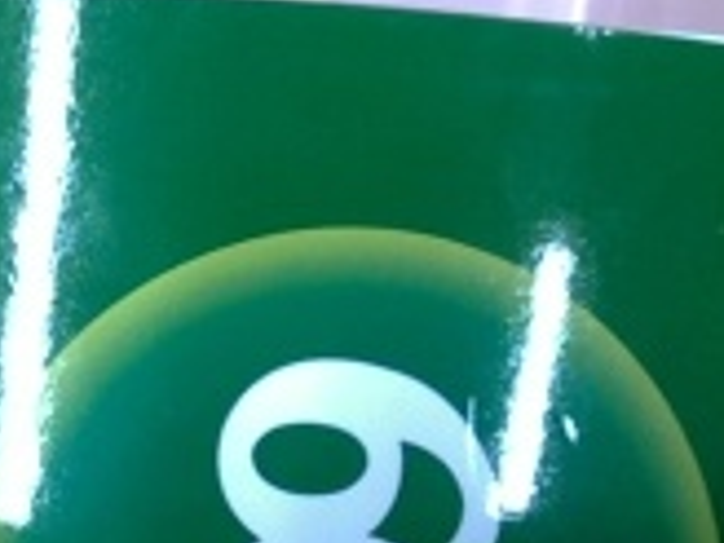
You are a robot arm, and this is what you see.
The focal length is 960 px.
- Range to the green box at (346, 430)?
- Roughly 71 millimeters from the viewpoint.
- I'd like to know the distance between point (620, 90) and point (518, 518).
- Around 32 millimeters.
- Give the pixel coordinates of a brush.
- No brush in view, so I can't say.
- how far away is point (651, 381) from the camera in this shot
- Maybe 75 millimeters.
